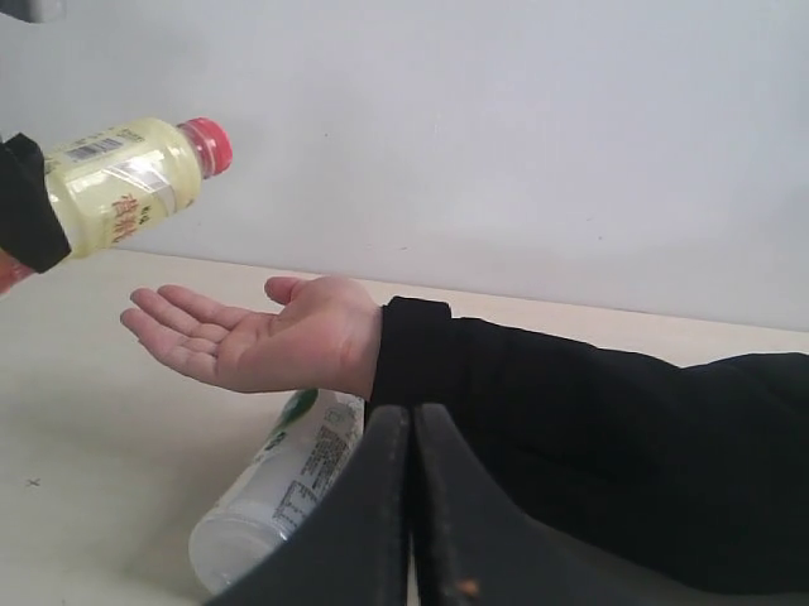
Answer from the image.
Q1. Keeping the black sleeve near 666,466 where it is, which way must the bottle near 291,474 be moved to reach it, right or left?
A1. Right

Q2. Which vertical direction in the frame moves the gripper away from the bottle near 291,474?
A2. Up

